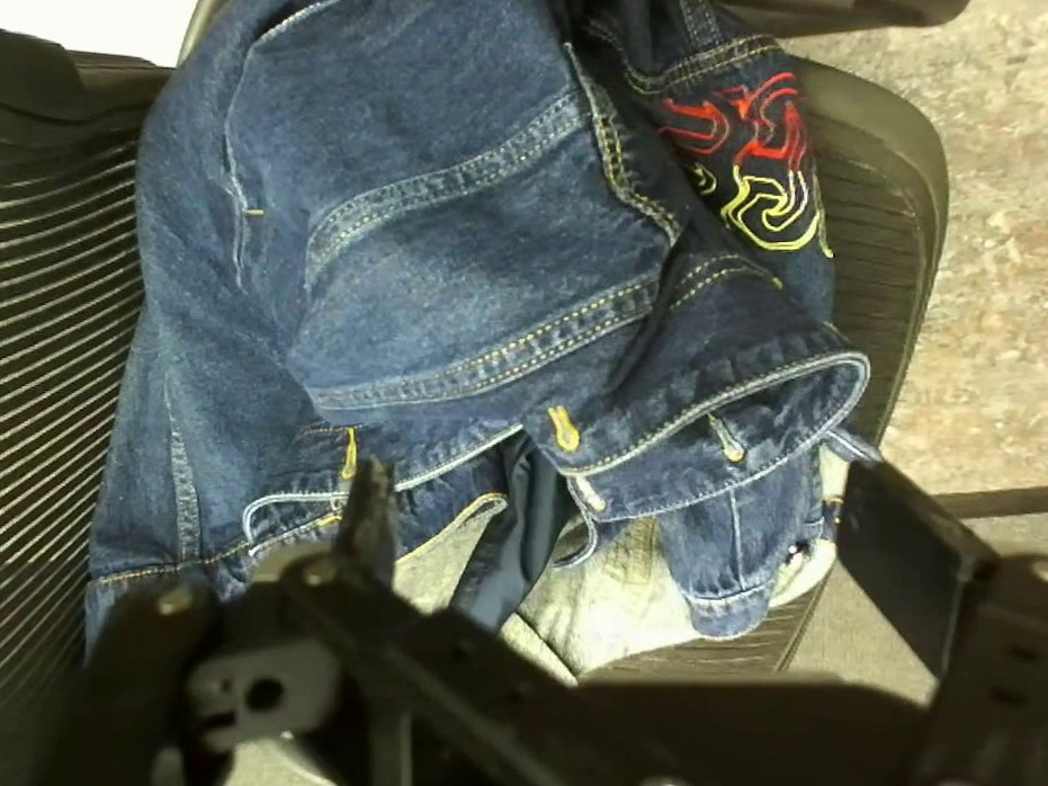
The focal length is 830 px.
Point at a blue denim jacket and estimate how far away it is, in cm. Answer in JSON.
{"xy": [478, 207], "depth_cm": 27.8}
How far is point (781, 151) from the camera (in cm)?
37.8
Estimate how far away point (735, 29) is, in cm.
37.2
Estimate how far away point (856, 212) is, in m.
0.46
